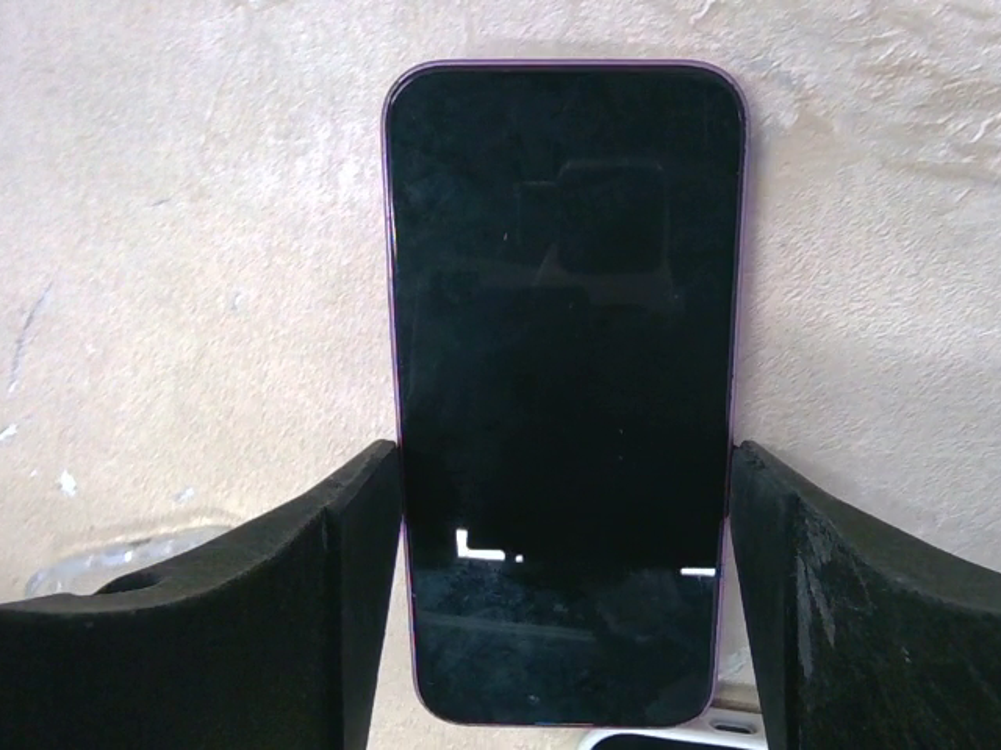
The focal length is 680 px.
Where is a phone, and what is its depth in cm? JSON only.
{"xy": [565, 163], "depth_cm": 13.4}
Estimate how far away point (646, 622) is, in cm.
15.5
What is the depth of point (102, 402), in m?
0.18
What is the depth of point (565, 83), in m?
0.13
